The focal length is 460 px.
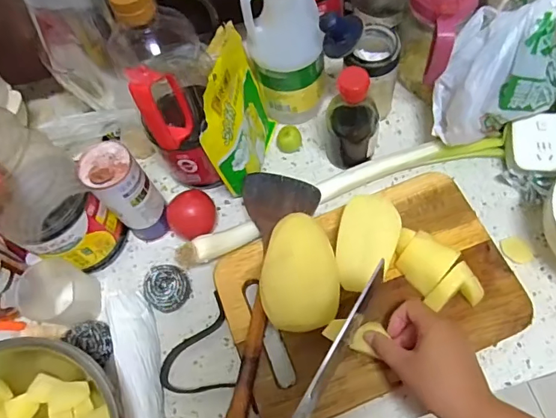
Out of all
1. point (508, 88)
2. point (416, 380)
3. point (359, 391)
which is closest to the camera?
point (416, 380)

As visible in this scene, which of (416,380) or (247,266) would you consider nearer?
(416,380)

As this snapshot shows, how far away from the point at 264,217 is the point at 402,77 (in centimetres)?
28.7

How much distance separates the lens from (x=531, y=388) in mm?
1180

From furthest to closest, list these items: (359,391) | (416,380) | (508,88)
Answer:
(508,88) → (359,391) → (416,380)

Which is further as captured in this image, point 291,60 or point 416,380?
point 291,60

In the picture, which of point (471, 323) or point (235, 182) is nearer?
point (471, 323)

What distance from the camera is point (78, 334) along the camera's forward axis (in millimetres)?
496

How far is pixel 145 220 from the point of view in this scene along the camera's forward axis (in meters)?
0.522

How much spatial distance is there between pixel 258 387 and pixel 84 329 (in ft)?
0.653

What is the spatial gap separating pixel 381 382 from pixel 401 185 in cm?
22.4

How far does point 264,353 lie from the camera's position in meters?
0.478

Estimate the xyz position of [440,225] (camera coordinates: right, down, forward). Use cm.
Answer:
(18.6, 1.9, 51.8)

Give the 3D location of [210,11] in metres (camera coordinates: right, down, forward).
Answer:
(-0.085, -0.246, 0.582)

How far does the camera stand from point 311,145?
1.980ft

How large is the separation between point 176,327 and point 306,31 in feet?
1.181

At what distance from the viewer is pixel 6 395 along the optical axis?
1.556ft

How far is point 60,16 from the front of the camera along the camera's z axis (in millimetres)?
478

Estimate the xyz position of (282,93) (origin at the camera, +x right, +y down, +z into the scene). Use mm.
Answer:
(6, -140, 561)

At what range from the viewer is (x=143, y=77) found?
428 mm

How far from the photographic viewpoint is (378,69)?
1.697ft

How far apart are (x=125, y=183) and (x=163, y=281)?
11.6 cm

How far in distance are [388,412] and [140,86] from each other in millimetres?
399
